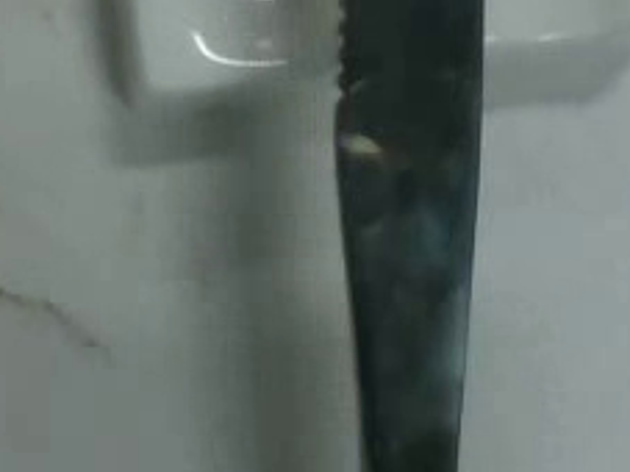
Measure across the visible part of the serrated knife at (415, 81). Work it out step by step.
Physical size ~ 1.5 cm
Endpoints: (340, 79), (482, 84)
Apparent size = sqrt((482 - 340)**2 + (84 - 79)**2) = 142 px
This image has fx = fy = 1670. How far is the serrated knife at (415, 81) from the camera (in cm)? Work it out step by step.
Depth = focal length * physical size / apparent size = 1670 * 1.5 / 142 = 17.6 cm
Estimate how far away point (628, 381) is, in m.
0.237
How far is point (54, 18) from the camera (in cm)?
23.8
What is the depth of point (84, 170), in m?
0.237
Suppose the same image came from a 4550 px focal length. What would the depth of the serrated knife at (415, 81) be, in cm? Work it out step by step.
Depth = focal length * physical size / apparent size = 4550 * 1.5 / 142 = 48.1 cm
